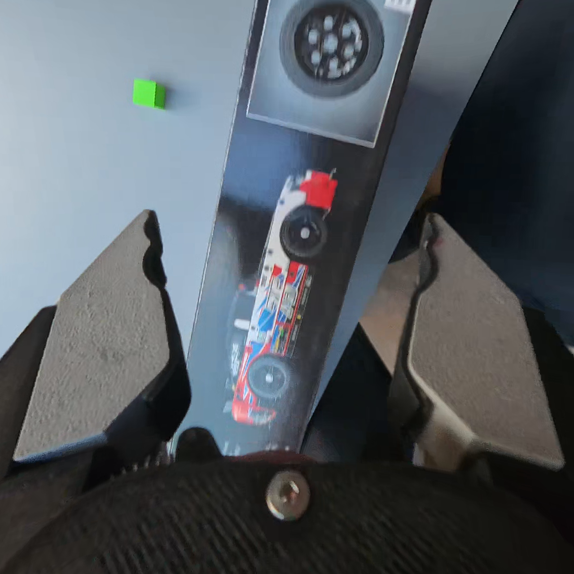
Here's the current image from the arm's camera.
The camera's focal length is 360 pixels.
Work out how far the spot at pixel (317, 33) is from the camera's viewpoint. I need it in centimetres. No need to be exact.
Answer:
14 cm
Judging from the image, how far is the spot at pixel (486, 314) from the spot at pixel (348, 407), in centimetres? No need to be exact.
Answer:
39 cm
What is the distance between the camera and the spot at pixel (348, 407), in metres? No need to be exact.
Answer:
0.45 m
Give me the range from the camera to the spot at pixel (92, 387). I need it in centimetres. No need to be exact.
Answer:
7 cm
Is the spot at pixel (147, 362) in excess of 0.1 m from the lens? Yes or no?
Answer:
no
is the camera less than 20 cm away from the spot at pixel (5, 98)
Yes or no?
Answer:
no
